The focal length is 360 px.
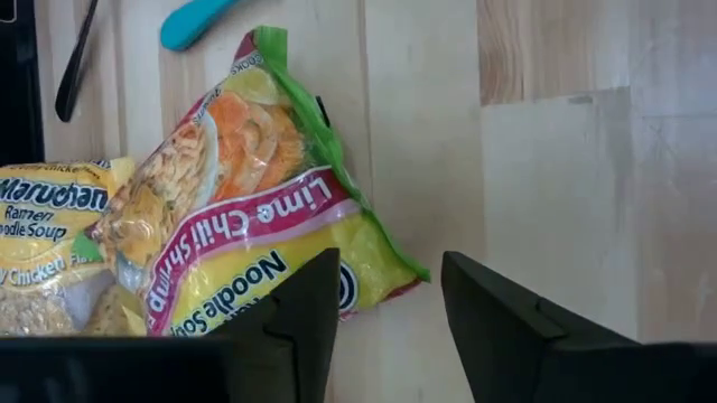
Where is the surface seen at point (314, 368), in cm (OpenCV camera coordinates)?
(-0.9, 3.4, 7.4)

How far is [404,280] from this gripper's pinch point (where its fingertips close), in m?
0.020

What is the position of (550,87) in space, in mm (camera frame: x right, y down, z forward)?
(64, -38, 120)

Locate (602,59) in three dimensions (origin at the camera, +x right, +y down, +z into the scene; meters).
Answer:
(0.076, -0.045, 0.113)

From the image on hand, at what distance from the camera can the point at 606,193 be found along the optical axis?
0.372 feet

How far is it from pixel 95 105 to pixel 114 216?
0.124 meters

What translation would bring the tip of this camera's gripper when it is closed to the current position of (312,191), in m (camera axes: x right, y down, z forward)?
(-0.027, -0.022, 0.021)

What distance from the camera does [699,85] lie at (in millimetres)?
103

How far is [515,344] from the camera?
6.6 centimetres

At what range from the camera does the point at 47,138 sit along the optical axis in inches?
10.80

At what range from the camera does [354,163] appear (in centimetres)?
15.4

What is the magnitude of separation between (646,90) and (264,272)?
0.135 meters

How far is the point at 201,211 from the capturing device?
0.450 ft

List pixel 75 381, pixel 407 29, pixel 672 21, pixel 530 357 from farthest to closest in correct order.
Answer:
pixel 407 29, pixel 672 21, pixel 530 357, pixel 75 381

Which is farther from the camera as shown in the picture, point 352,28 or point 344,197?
point 352,28

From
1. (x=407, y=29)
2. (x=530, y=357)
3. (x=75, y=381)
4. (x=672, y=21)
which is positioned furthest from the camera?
(x=407, y=29)

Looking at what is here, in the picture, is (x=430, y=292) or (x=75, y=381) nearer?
(x=75, y=381)

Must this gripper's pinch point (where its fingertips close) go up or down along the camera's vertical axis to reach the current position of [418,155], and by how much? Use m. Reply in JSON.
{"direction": "up", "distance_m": 0.037}

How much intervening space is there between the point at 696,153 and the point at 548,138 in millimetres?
38

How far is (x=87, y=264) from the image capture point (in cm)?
19.3

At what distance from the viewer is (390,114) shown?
0.478 feet

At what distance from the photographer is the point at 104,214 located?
16.8 cm

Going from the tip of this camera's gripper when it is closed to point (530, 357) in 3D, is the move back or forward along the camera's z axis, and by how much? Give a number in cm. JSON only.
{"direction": "back", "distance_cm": 4.8}

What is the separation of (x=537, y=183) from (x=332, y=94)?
8.9 centimetres

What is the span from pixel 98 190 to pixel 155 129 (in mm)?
48

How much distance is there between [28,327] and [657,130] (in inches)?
12.11
